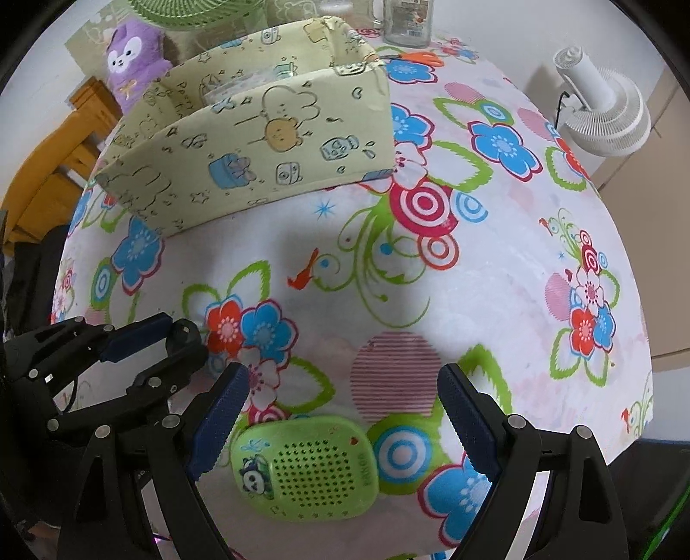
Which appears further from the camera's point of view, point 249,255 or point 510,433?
point 249,255

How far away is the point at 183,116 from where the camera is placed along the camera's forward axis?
0.660 feet

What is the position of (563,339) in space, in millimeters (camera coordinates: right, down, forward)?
(164, 33, 145)

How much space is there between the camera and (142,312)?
0.179 metres

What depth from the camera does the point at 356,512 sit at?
0.396 ft

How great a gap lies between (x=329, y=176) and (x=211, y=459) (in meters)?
0.175

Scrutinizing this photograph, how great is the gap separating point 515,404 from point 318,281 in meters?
0.157

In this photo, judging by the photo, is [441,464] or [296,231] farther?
[296,231]

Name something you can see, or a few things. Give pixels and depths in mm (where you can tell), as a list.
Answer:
- green perforated panda case (304, 467): 133 mm
- glass jar (405, 21)
- white fan (604, 107)

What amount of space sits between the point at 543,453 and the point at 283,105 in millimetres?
183

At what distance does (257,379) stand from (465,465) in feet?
0.480

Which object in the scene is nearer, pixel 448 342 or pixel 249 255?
pixel 448 342

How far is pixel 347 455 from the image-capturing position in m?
0.133

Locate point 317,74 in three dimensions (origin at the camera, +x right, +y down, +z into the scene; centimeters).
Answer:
(-1.3, -10.9, 9.7)

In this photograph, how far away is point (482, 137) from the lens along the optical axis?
201mm

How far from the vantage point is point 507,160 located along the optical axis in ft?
0.627

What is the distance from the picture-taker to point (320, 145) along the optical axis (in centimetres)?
14.3

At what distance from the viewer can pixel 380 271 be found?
0.562ft
